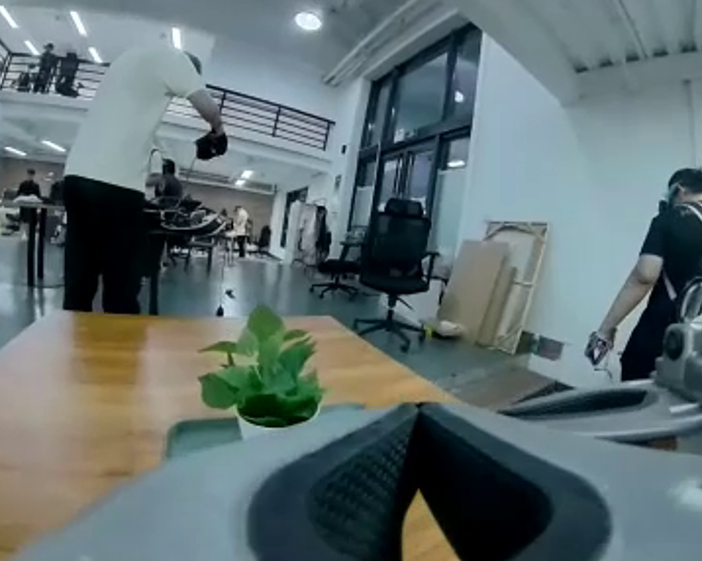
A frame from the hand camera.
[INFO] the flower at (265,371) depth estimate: 15 in
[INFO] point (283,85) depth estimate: 240 in
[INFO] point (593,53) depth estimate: 59 in
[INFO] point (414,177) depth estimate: 179 in
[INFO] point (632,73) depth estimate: 53 in
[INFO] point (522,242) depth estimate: 95 in
